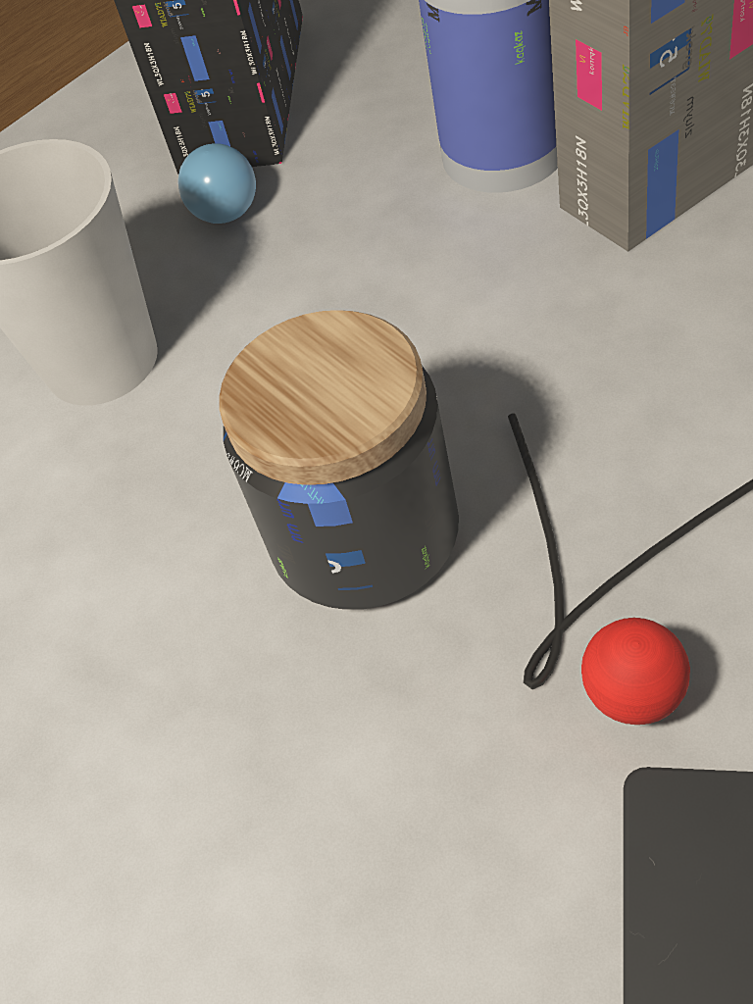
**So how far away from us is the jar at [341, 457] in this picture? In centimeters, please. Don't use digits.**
Forty-two centimetres

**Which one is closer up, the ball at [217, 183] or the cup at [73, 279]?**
The cup

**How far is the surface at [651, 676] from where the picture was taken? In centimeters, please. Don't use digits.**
Forty-two centimetres

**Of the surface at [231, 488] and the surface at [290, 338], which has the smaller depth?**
The surface at [290, 338]

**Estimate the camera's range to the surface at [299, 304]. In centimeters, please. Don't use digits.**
Sixty-two centimetres

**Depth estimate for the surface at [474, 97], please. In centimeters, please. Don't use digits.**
Sixty centimetres

